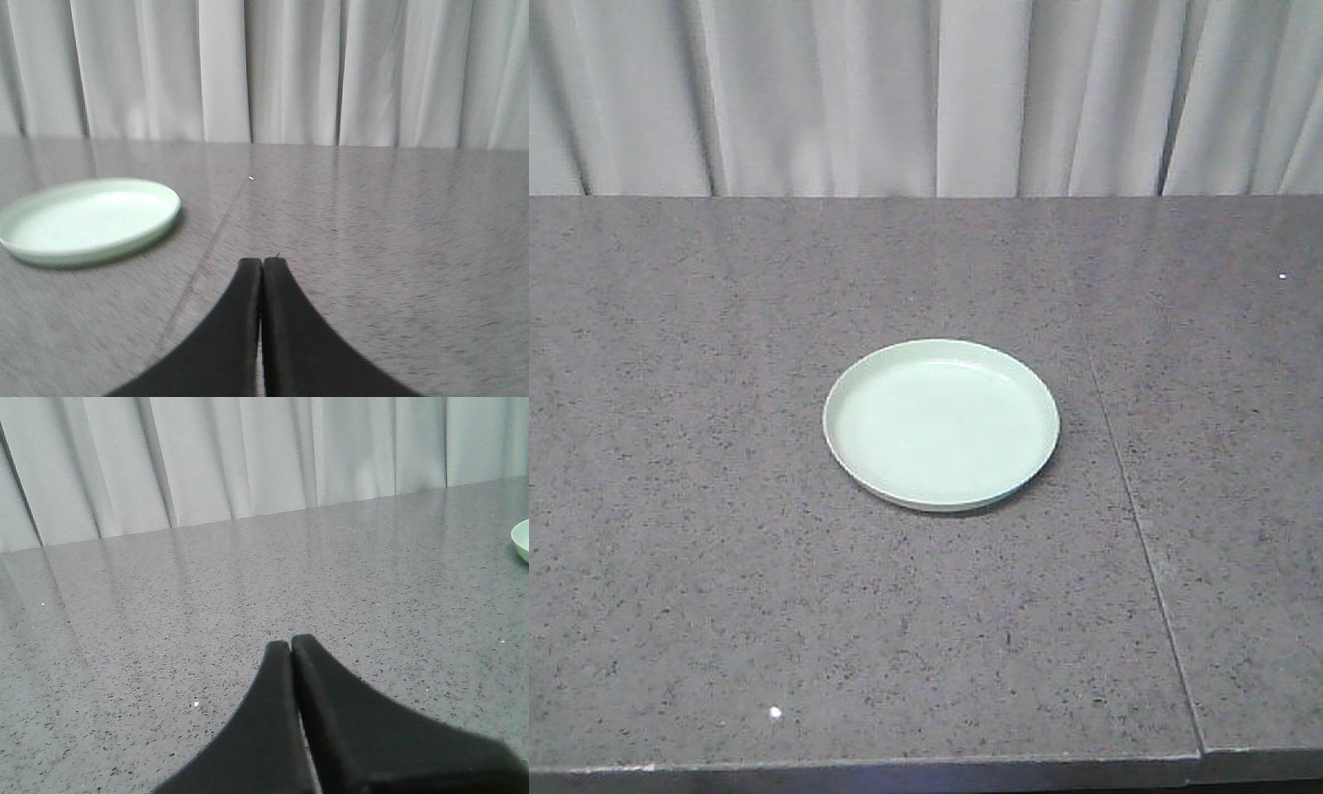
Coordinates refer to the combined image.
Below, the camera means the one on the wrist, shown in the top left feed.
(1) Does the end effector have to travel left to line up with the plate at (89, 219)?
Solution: Yes.
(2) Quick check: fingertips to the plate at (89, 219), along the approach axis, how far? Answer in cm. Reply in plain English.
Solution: Projected onto the approach axis, the distance from the fingertips to the plate at (89, 219) comes to 28.8 cm.
